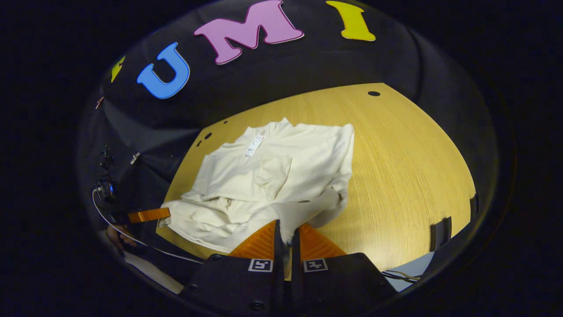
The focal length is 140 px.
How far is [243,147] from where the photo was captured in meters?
0.476

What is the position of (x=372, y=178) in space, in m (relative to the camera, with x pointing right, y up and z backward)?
(0.191, -0.041, -0.254)

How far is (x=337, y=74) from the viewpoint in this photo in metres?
0.475

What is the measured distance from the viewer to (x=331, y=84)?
540 mm

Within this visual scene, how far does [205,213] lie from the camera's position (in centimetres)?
28.1

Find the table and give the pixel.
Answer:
(409, 176)

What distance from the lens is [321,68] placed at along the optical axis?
45.5 cm

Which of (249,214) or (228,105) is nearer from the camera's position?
(249,214)

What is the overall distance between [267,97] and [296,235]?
640 mm

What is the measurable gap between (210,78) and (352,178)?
64.5 cm

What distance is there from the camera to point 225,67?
40.4 centimetres

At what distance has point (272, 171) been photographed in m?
0.323

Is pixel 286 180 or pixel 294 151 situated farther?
pixel 294 151

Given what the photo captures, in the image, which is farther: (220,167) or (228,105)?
(228,105)

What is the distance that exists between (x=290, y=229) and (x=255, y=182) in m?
0.209

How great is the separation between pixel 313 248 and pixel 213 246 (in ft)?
0.811

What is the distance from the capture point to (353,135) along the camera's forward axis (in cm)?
31.5

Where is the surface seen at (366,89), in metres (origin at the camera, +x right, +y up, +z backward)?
(0.398, 0.392, -0.500)

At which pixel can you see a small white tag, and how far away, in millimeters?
(254, 145), 457 millimeters
